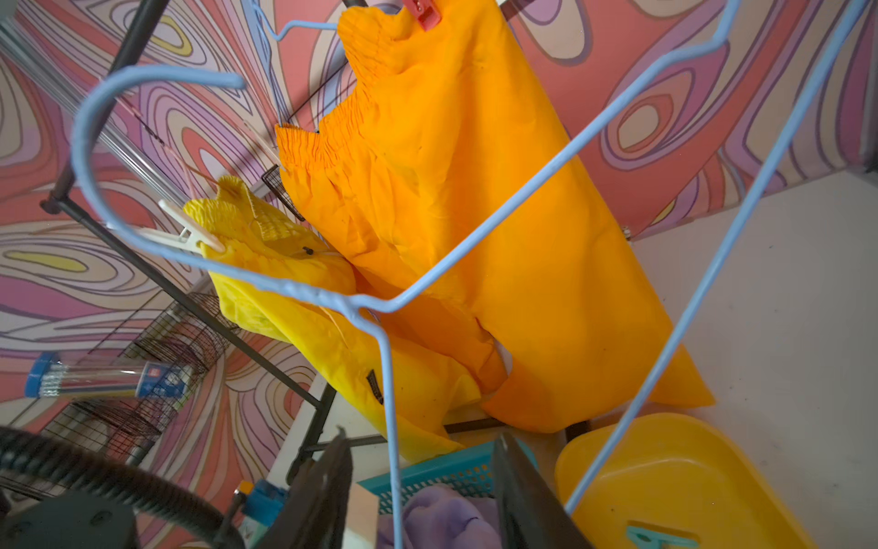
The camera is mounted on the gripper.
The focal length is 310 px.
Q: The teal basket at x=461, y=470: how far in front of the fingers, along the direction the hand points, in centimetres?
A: Close to 17.3 cm.
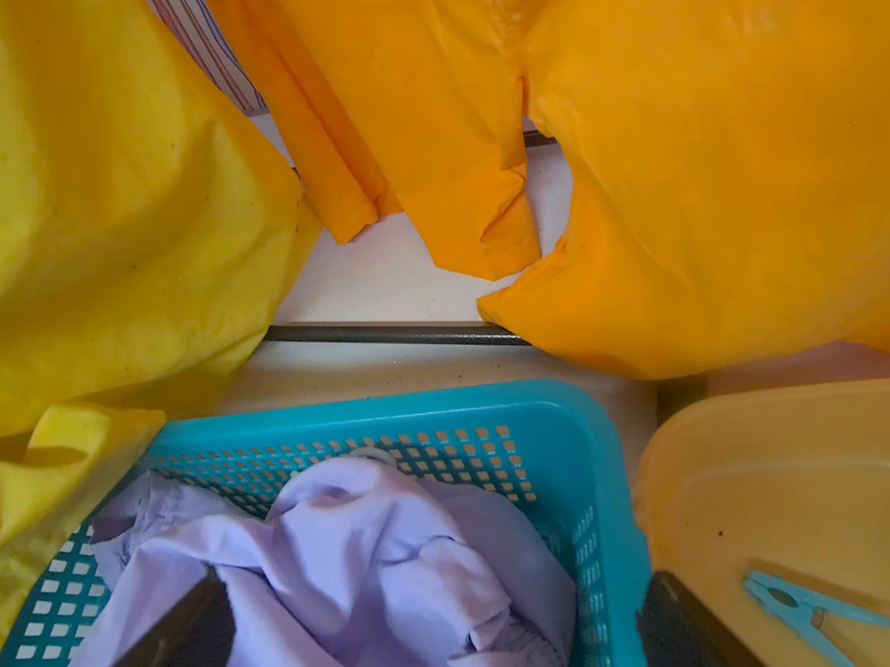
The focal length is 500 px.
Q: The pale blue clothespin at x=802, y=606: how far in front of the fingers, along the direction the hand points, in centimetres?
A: Close to 9.4 cm.
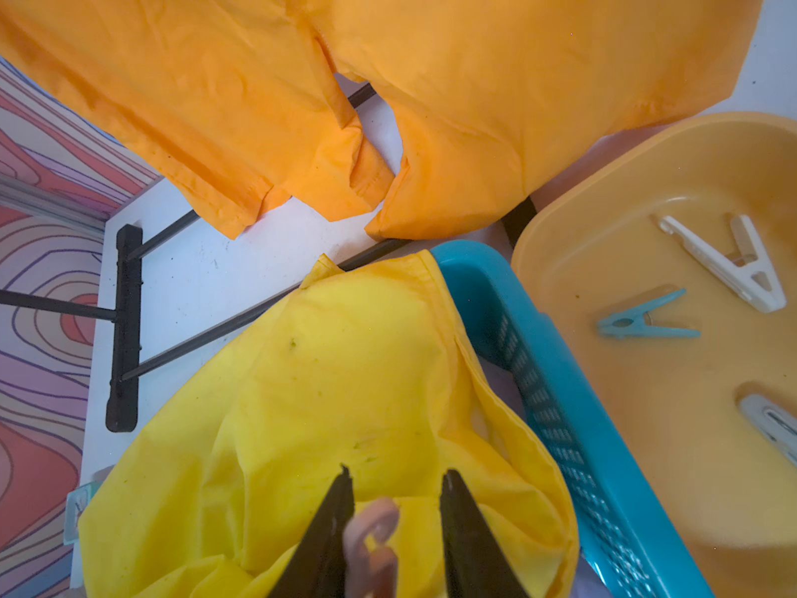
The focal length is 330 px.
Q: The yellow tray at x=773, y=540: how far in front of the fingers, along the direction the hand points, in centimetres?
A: Close to 4.9 cm.
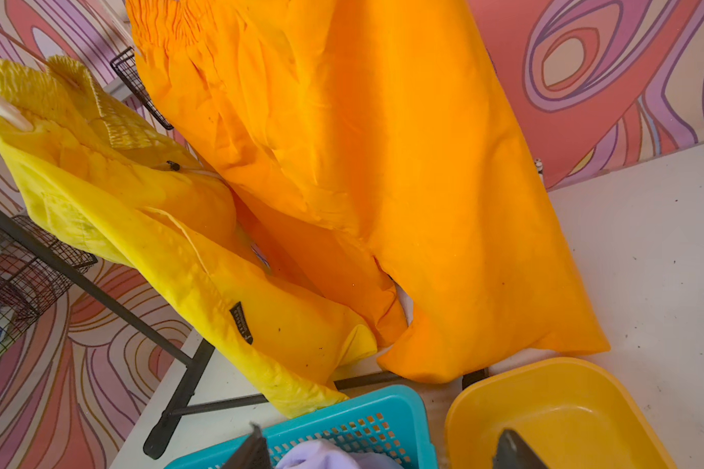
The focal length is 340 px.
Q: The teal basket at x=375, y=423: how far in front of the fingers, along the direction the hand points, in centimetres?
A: Close to 18.9 cm.
